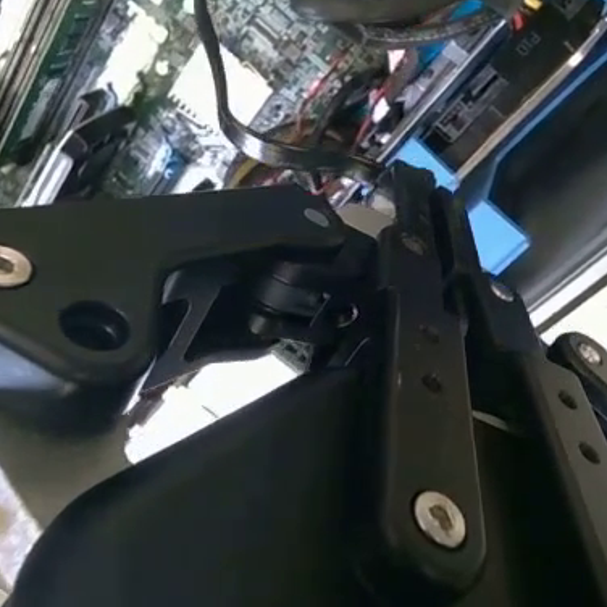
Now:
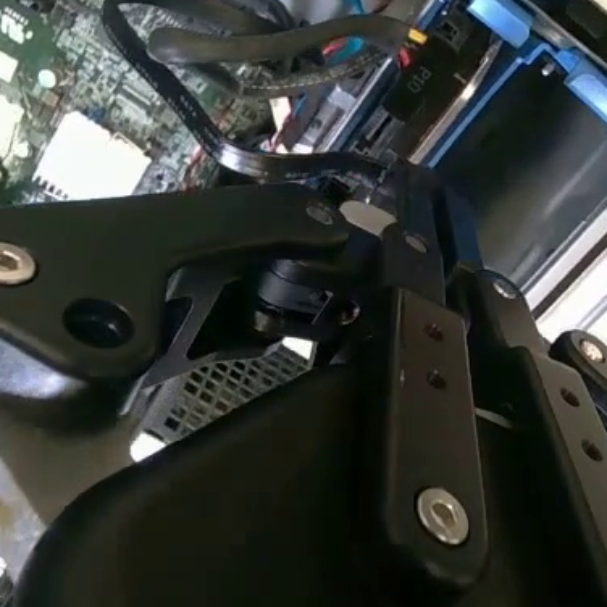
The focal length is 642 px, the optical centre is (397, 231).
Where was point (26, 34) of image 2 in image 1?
out of view
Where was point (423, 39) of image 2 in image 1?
[538, 5]
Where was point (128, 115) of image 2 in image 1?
[257, 46]
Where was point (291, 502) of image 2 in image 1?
on the gripper
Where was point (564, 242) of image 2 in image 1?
out of view
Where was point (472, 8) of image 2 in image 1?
out of view
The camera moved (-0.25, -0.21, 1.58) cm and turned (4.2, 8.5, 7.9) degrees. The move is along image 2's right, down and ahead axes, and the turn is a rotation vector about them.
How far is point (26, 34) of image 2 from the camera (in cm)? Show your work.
Same point in image 1: out of view, so can't triangulate
Estimated depth ≈ 30.2 cm
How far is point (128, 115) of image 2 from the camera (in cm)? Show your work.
Same point in image 1: (257, 46)
Lens distortion: small
Corrected for the turn = (257, 46) rotated by (-4.2, -8.5, -7.9) degrees = (135, 117)
Parallax in x = 135 - 128 = 7 px, too small to triangulate
Estimated depth ≈ 31.5 cm
